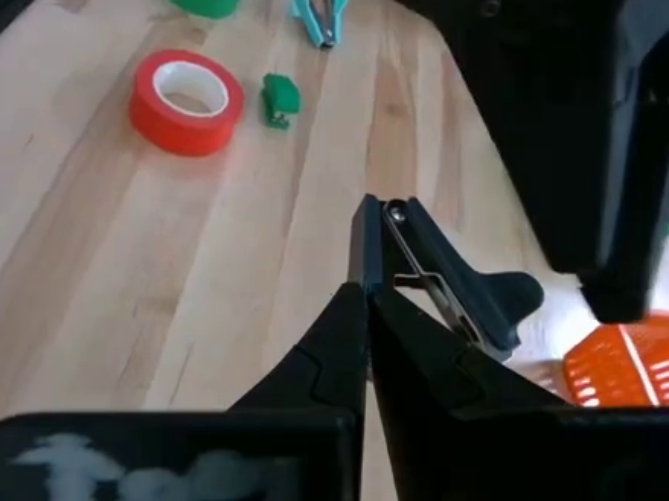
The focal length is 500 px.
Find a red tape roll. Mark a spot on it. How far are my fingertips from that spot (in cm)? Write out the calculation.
Where the fingertips would meet: at (375, 313), depth ≈ 10.9 cm
Red tape roll: at (191, 131), depth ≈ 27.2 cm
Forward = object depth − fingertip depth = 27.2 − 10.9 = 16.3 cm
Right of the fingertips ≈ -8.5 cm
Down from the fingertips ≈ -7.1 cm
Straight-line distance = √(forward² + right² + down²) = √(16.3² + (-8.5)² + (-7.1)²) = 19.7 cm
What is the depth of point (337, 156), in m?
0.34
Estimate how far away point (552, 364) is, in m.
0.33
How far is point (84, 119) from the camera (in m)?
0.27
